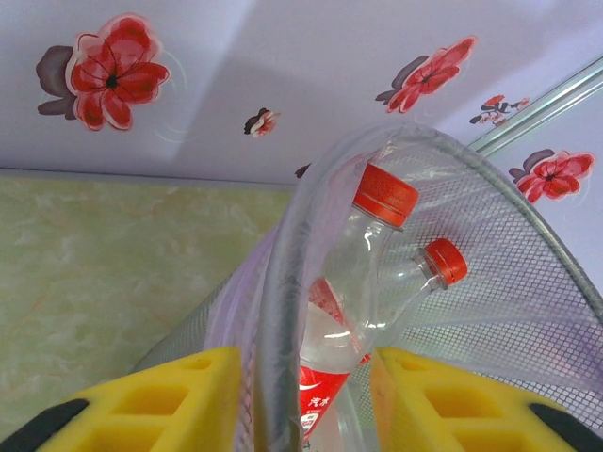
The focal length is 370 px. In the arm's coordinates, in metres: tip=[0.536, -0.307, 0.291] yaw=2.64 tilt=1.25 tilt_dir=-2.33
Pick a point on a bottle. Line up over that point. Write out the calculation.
Bottle: pixel (340, 333)
Going straight down, the gripper lands at: (88, 443)
Error right in the picture ≈ 0.048 m
Error up in the picture ≈ 0.025 m
Picture right, in the arm's axes = (cos(yaw), sin(yaw)) = (cos(2.64), sin(2.64)) = (-0.877, 0.481)
Picture up, in the arm's axes = (-sin(yaw), cos(yaw)) = (-0.481, -0.877)
Move = error right * picture right + error up * picture up = 0.048 * (-0.877, 0.481) + 0.025 * (-0.481, -0.877) = (-0.054, 0.001) m
New position = tip + move = (0.536, -0.307) + (-0.054, 0.001) = (0.482, -0.306) m
Length of the move = sqrt((-0.054)^2 + 0.001^2) = 0.054 m
Already lined up (within 0.02 m)? 0.054 >= 0.02, so no
